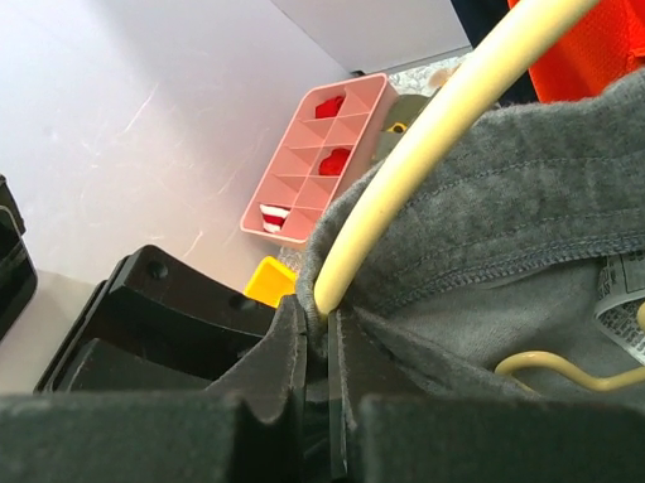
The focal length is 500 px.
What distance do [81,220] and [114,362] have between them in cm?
68.4

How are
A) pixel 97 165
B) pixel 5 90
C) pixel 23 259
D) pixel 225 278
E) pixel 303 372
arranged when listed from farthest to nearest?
pixel 225 278, pixel 97 165, pixel 5 90, pixel 23 259, pixel 303 372

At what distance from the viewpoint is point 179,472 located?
3.1 centimetres

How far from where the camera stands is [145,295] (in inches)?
6.65

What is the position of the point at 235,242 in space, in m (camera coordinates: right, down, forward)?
(-0.160, 0.002, 0.915)

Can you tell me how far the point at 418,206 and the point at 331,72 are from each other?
95.0 cm

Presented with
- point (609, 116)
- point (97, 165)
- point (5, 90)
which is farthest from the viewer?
point (97, 165)

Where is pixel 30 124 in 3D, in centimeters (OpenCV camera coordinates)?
(-41.9, -16.9, 71.1)

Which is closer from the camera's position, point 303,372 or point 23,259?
point 303,372

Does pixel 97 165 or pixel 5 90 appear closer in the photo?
pixel 5 90

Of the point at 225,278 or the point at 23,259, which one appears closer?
the point at 23,259

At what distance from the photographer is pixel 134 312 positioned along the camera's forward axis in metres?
0.17

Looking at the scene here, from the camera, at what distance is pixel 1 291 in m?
0.15

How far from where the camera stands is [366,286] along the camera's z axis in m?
0.15

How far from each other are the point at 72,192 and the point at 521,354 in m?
0.74

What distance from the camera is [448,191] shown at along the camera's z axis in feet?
0.48

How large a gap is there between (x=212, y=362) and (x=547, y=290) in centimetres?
12.3

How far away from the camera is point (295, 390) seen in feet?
0.26

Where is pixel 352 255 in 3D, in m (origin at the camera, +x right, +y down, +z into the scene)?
(0.007, 0.003, 0.114)

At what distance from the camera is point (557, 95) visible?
22.8 cm

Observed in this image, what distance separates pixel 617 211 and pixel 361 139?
61.5 centimetres

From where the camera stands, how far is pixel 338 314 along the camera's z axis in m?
0.12

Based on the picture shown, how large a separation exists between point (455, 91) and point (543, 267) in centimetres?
10.1
